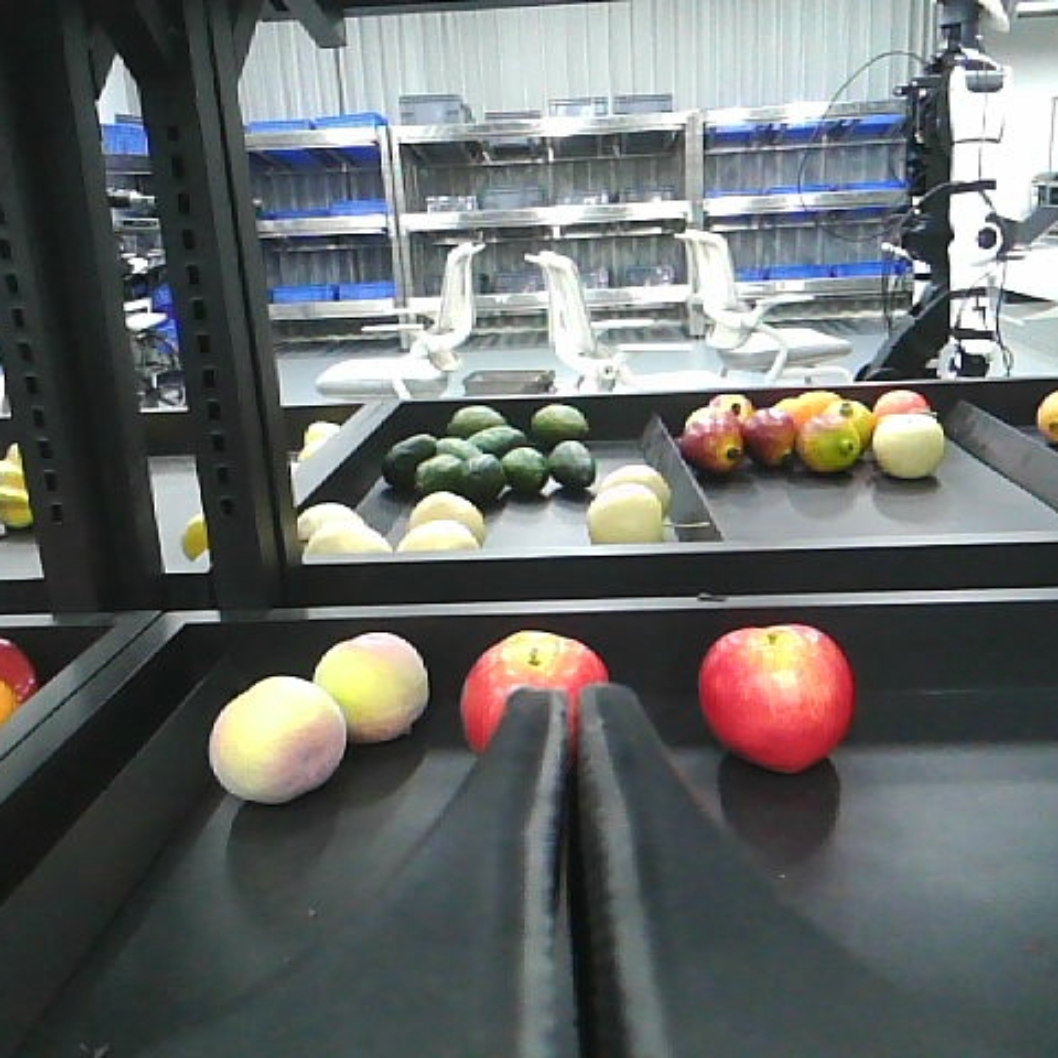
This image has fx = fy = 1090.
From where this photo was taken, how far away is the apple @ column 776, row 684? Use millimetres.
=> 673 mm
Give me the width of the apple @ column 776, row 684, please. Use millimetres.
=> 97 mm
